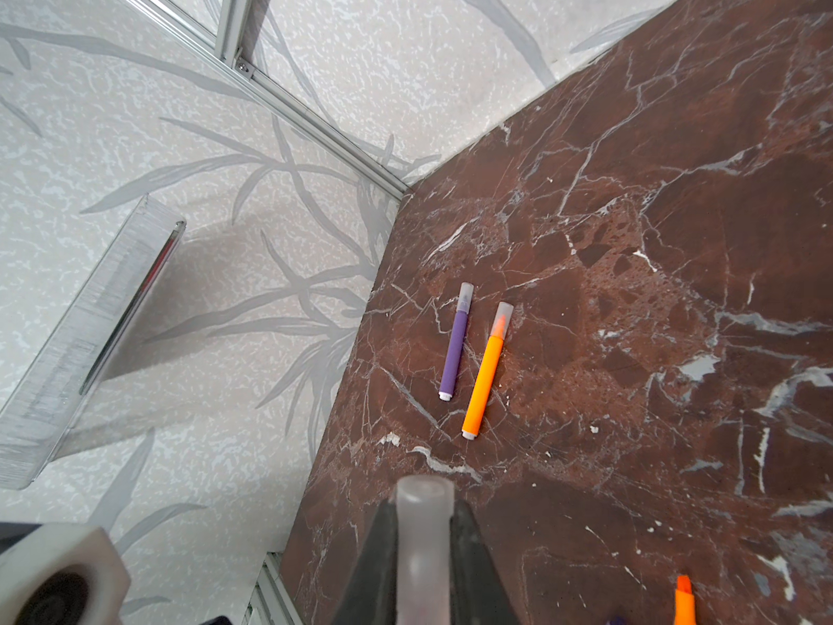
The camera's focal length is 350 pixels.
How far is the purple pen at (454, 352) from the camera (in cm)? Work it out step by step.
Actual span ~ 13.7 cm
Opposite edges: (444, 400), (469, 283)
Apparent span = sqrt((469 - 444)**2 + (400 - 283)**2) = 120 px
Depth = focal length * actual span / apparent span = 350 * 13.7 / 120 = 40.0 cm
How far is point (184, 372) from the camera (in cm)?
57.6
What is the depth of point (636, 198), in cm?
31.0
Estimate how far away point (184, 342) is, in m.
0.579
